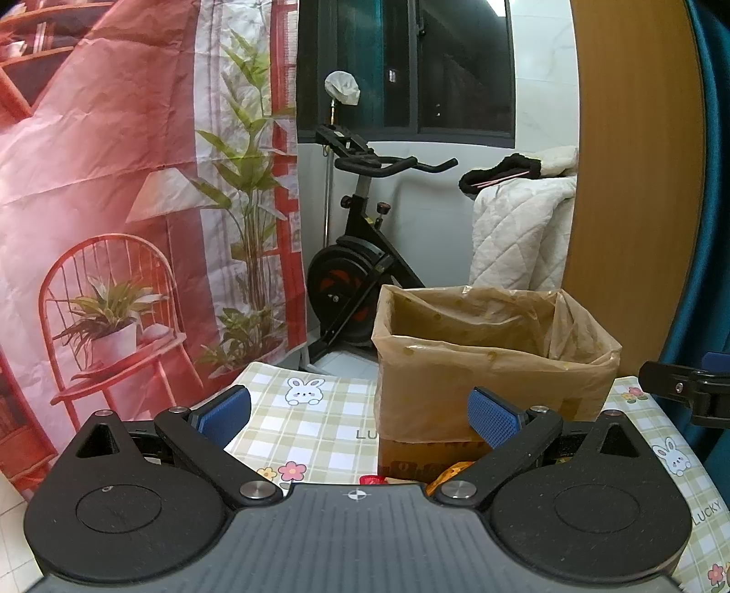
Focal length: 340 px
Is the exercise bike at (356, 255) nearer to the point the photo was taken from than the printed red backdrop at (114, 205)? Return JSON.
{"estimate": false}
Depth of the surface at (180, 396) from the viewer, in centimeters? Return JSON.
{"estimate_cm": 95.5}
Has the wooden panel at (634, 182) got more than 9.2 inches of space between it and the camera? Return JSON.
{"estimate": true}
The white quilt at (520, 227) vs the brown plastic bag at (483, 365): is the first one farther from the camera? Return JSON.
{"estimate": true}
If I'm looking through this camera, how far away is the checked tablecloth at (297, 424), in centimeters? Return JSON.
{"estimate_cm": 55.3}
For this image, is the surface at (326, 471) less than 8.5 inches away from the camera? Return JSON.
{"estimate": false}
